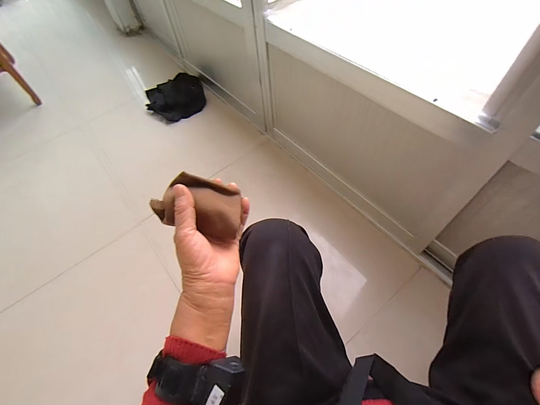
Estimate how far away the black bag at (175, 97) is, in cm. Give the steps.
Edges: (147, 109), (201, 80)
Real span ≈ 31.0 cm
Apparent span = sqrt((201 - 147)^2 + (109 - 80)^2) = 61 px
Focal length ≈ 270 px
Depth = focal length * real span / apparent span = 270 * 31.0 / 61 = 137.2 cm
